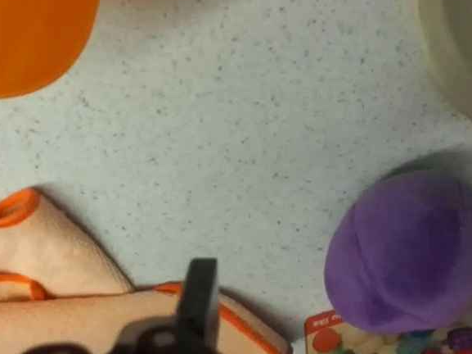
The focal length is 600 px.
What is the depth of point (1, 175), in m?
0.298
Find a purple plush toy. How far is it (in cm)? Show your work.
Pixel: (415, 237)
Opposite edges: (391, 332), (430, 171)
Apparent size = √((430 - 391)² + (332 - 171)²) = 166 px
True size ≈ 7.4 cm
Distance from the camera = focal length · true size / apparent size = 600 · 7.4 / 166 = 26.7 cm
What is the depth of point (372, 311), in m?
0.266
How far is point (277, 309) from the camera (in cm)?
35.2
